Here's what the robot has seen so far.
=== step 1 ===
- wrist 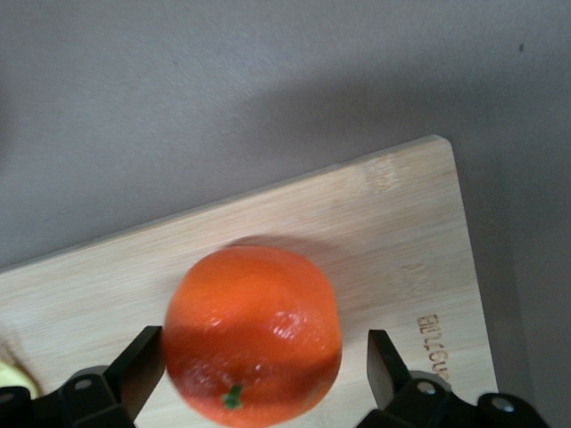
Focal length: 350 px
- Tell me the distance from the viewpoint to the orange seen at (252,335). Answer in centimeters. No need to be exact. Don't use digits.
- twelve centimetres
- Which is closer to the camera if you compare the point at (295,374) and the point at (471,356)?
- the point at (295,374)
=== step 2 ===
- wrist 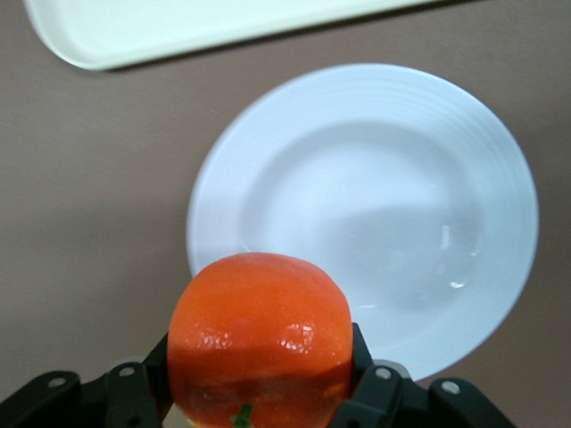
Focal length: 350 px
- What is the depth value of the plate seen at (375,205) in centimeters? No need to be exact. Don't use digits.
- twenty-four centimetres
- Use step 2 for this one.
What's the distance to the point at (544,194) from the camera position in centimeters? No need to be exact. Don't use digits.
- twenty-three centimetres
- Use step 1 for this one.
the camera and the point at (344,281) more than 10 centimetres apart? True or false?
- true
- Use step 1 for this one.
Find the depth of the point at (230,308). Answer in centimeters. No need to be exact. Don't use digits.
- thirteen centimetres
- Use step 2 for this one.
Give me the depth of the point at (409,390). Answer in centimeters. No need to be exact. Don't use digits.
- eleven centimetres
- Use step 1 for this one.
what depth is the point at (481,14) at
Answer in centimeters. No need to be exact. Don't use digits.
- fourteen centimetres
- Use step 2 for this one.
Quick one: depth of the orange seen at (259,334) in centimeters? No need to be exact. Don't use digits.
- twelve centimetres
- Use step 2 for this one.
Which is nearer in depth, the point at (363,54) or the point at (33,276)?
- the point at (363,54)
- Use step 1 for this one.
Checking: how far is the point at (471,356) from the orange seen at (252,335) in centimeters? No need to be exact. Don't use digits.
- thirteen centimetres
